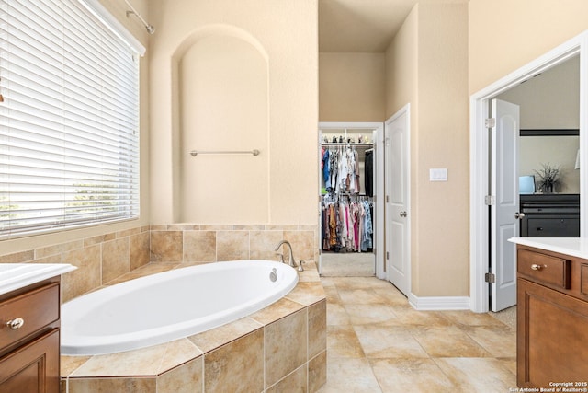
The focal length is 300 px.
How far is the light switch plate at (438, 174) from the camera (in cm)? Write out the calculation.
Endpoints: (429, 175), (447, 175)
Actual size ≈ 16.1 cm
Size in the image = 447 - 429 = 18 px
Depth = focal length × actual size / size in the image = 300 × 16.1 / 18 = 268.3 cm
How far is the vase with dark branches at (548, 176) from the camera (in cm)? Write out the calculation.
Endpoints: (548, 163), (548, 193)
Actual size ≈ 32.5 cm
Size in the image = 193 - 163 = 30 px
Depth = focal length × actual size / size in the image = 300 × 32.5 / 30 = 325.0 cm
